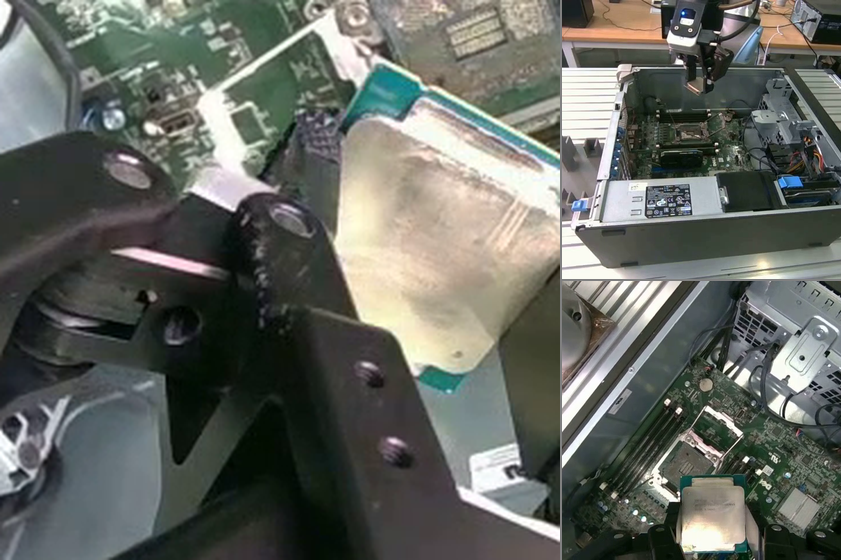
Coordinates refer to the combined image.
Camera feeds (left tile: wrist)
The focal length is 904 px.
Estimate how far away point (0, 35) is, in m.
0.318
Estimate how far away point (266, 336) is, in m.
0.094
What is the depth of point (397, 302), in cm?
15.3
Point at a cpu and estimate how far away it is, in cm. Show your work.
Position in the image: (452, 255)
Edges: (344, 137), (533, 293)
Apparent size = sqrt((533 - 344)^2 + (293 - 137)^2) = 245 px
Actual size: about 4.0 cm
Distance = focal length * actual size / apparent size = 904 * 4.0 / 245 = 14.8 cm
